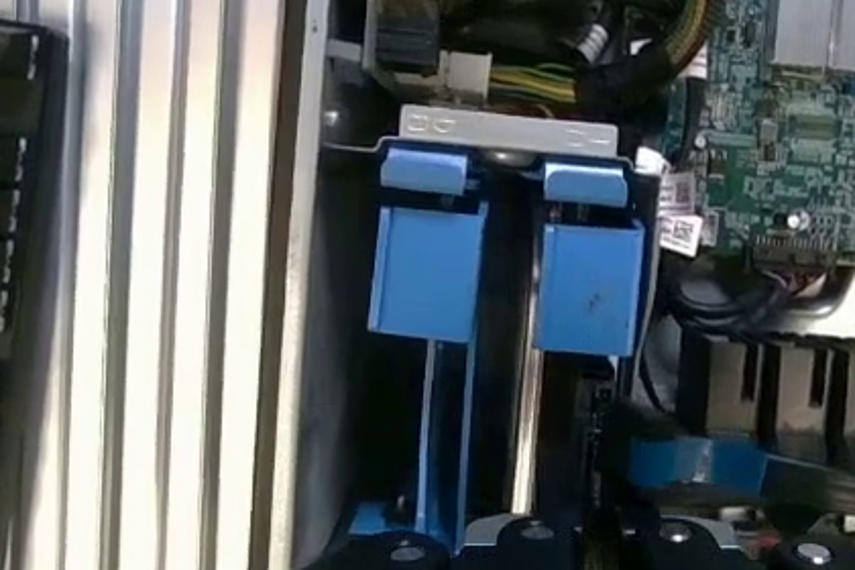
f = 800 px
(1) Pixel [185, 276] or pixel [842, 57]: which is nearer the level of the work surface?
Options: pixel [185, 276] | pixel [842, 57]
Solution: pixel [185, 276]
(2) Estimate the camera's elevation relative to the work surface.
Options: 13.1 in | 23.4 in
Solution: 13.1 in
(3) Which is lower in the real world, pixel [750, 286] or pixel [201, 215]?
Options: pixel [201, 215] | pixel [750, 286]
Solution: pixel [201, 215]
